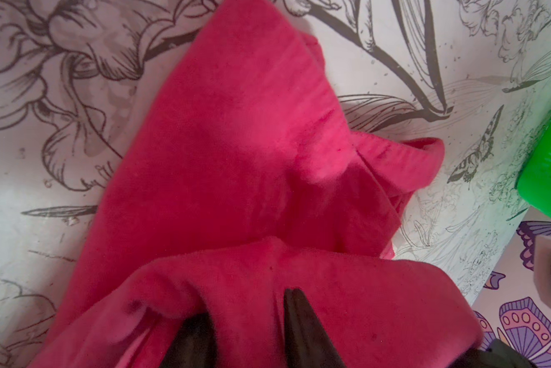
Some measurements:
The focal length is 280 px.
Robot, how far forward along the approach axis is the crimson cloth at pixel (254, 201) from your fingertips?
0.047 m.
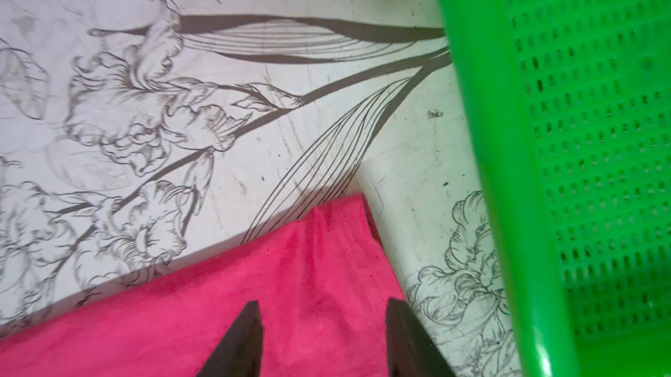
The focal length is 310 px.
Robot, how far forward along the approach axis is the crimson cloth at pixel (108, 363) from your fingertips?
0.057 m.
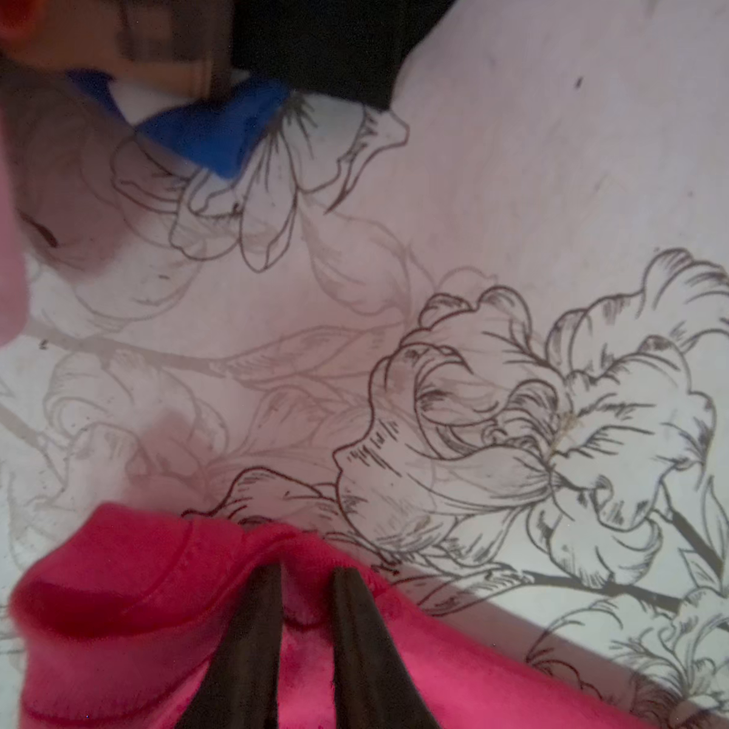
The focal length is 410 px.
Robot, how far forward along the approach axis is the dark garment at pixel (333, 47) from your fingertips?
0.019 m.
